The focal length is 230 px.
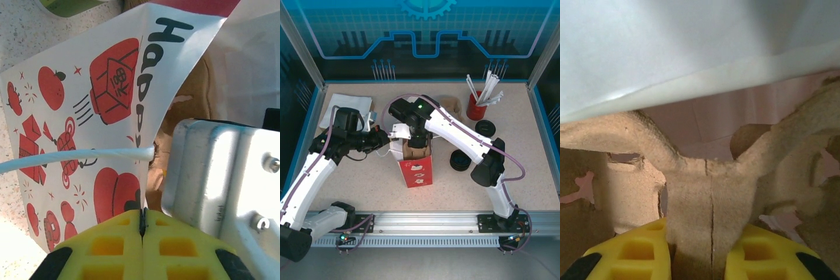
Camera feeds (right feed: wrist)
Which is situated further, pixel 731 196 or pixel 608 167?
pixel 608 167

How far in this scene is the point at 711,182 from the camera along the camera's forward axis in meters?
0.06

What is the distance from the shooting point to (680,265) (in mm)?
65

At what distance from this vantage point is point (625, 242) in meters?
0.07

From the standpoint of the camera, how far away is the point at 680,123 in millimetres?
278

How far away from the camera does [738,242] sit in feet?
0.22

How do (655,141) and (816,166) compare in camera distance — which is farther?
(816,166)

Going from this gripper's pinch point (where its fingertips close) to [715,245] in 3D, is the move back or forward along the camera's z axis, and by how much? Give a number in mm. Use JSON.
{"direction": "back", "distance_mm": 29}

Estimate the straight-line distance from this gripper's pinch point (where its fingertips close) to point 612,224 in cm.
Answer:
8.2

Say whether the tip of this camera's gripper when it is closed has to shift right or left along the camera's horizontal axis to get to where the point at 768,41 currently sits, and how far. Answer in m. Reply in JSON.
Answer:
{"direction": "right", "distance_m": 0.016}

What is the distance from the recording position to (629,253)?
0.222 ft

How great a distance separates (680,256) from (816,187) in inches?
3.57

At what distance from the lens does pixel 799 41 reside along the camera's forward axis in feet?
0.17

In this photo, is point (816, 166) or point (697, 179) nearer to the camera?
point (697, 179)

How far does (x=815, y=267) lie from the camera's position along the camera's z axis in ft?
0.18

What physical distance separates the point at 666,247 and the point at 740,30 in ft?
0.20

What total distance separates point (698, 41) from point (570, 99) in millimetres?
38

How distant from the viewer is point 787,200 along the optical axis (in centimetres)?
12.0

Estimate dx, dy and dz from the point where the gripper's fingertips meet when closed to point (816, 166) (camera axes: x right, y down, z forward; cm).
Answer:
(6.1, -2.2, 2.6)

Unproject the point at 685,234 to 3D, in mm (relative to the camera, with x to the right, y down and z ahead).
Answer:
(-4, 27, 64)

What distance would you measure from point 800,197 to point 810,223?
1.7 centimetres

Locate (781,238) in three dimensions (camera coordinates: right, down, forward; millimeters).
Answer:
(25, 30, 70)

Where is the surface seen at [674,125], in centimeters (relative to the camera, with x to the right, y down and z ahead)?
(-3.1, -1.7, 27.7)

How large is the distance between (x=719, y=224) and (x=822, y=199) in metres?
0.09
